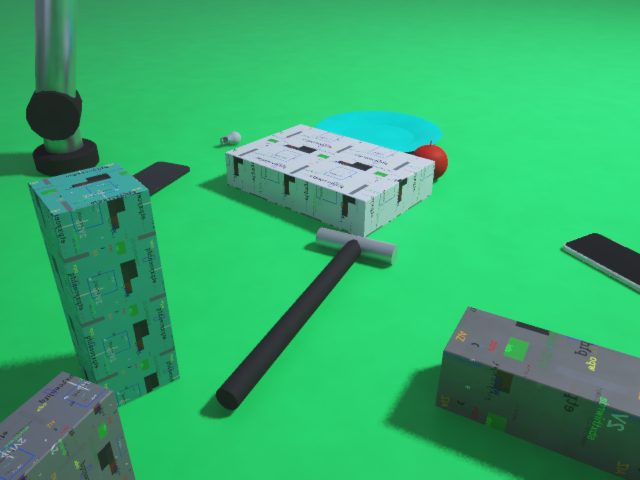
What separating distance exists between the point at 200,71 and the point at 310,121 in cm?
56.4

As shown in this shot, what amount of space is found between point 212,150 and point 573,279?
2.283 ft

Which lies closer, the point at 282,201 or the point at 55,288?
the point at 55,288

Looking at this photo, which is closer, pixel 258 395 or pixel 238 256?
pixel 258 395

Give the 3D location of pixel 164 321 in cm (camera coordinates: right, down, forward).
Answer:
(-14.4, 7.5, 52.1)

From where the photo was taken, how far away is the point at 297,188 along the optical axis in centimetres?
85.1

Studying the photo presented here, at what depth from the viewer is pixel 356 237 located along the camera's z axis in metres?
0.754

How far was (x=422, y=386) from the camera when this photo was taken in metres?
0.553

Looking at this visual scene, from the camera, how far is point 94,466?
325 mm

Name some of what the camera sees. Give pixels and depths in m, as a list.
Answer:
- plate (383, 129): 1.198 m

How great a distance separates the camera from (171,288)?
2.287 ft

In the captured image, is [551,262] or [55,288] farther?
[551,262]

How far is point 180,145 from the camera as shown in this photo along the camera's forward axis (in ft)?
3.694

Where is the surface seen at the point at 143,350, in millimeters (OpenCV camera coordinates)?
(-163, 102, 520)

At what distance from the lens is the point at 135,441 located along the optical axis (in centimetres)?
49.5

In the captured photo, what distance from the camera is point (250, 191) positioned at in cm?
92.7

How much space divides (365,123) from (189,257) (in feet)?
2.002

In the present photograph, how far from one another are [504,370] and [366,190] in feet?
1.266
